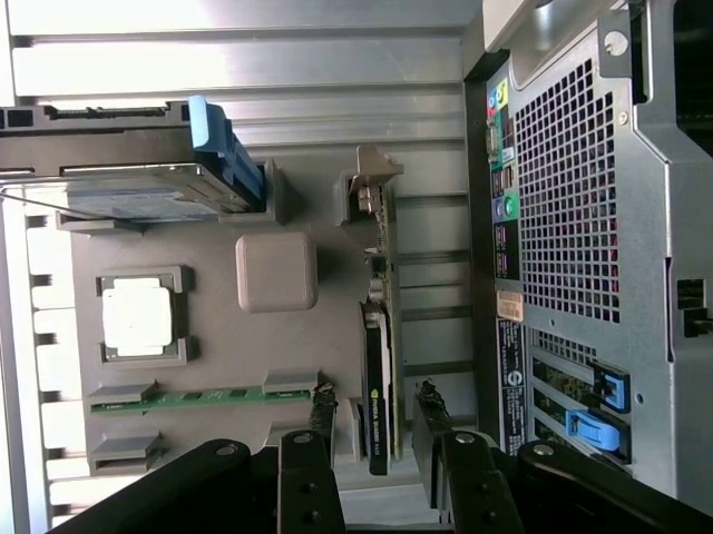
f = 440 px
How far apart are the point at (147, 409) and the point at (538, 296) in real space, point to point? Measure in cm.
23.8 centimetres
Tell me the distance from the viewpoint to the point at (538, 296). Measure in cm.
23.8 centimetres
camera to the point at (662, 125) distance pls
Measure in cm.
15.8 centimetres
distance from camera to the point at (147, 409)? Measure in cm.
26.5 centimetres
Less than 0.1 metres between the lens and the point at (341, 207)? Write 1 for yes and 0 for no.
0
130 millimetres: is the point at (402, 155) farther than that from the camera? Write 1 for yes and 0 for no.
1
